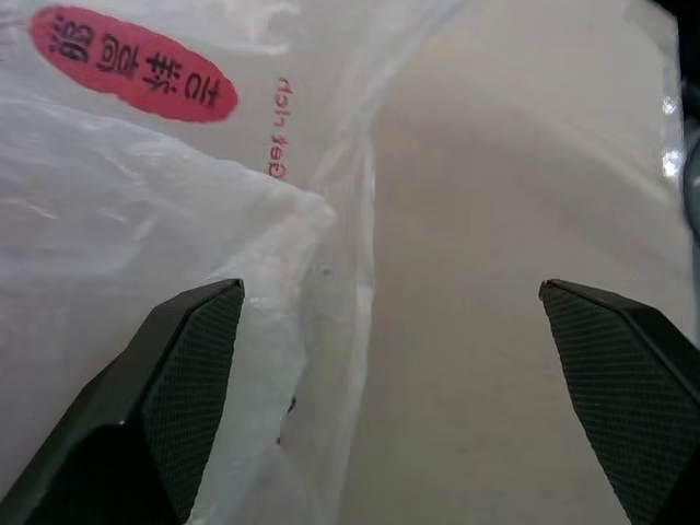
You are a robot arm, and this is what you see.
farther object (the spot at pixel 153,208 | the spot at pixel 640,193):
spot at pixel 640,193
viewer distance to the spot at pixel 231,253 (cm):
10.9
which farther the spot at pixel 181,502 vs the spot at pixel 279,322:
spot at pixel 279,322
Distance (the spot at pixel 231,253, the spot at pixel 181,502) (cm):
5.9
